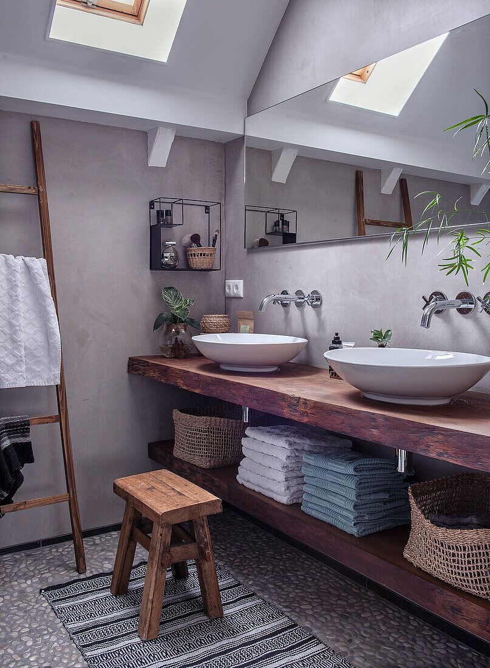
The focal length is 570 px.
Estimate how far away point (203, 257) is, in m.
2.777
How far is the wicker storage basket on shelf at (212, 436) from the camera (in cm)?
251.6
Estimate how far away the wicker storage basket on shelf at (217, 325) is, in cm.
279.1
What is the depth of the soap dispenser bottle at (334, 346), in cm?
214.3
